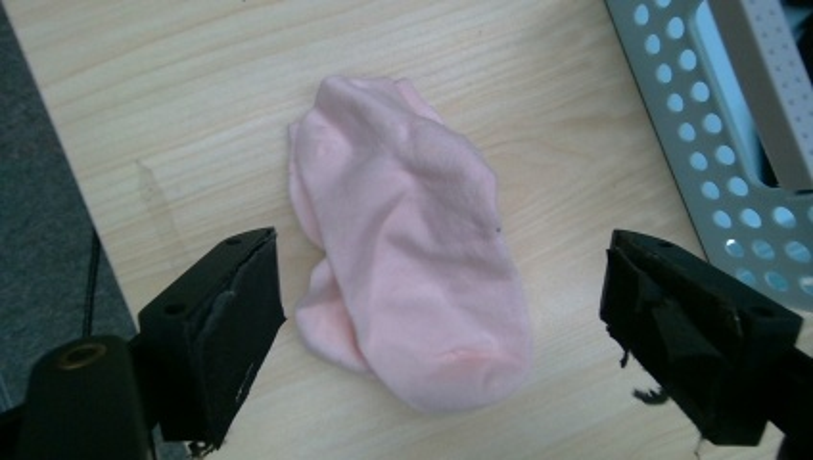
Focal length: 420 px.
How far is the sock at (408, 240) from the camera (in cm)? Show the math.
Actual size ≈ 16.1 cm
Edge pixels: (399, 81), (418, 406)
Size in pixels = √((418 − 399)² + (406 − 81)²) = 326 px
Distance = focal length × actual size / size in pixels = 420 × 16.1 / 326 = 20.7 cm
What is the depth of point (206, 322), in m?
0.068
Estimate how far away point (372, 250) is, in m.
0.187
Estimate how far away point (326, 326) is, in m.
0.196
